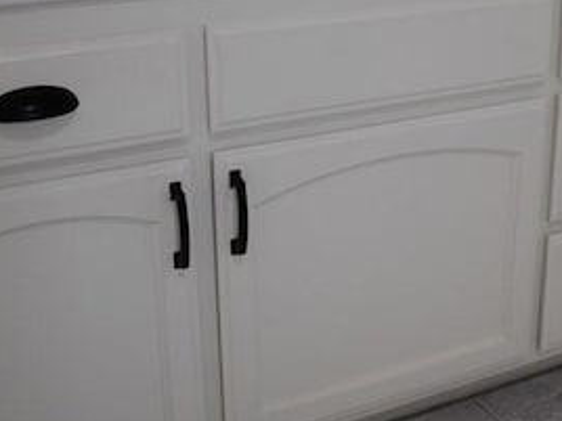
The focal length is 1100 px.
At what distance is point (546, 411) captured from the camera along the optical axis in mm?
1855

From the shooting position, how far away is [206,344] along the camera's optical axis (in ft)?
5.00

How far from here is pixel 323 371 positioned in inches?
64.0

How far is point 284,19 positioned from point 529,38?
0.40m

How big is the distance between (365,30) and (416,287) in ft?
1.37

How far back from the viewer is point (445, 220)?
1.62 m

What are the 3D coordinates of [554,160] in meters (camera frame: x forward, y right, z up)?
(1.68, 0.42, 0.08)

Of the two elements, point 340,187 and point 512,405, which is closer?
point 340,187

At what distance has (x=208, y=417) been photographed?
1573mm

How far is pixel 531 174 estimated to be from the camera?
1.66m

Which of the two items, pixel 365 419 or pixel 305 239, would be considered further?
pixel 365 419

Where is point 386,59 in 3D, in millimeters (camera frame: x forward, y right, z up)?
(1469, 142, 203)

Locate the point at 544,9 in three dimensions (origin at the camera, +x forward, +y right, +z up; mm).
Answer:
(1561, 382, 293)

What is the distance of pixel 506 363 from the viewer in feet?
5.88

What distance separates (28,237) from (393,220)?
51 centimetres

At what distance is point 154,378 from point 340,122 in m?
0.42

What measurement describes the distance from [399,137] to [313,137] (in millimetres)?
132

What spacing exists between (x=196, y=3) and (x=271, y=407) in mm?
600

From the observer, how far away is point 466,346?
1738 mm

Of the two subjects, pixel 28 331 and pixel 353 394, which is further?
pixel 353 394

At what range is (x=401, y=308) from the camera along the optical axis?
64.9 inches
